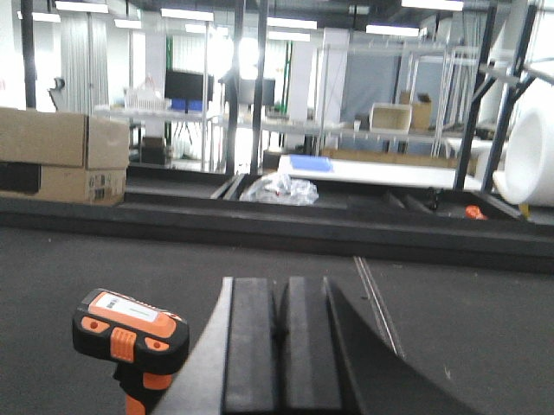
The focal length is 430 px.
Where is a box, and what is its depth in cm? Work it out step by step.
Pixel: (61, 156)
Edges: (58, 200), (66, 113)
Size in pixels = √((66 - 58)² + (200 - 113)²) = 87 px
Real size ≈ 21.3 cm
Distance = focal length · real size / size in pixels = 430 · 21.3 / 87 = 105.3 cm
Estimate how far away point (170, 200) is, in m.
1.278
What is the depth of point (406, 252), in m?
1.004
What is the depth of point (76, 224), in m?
1.044
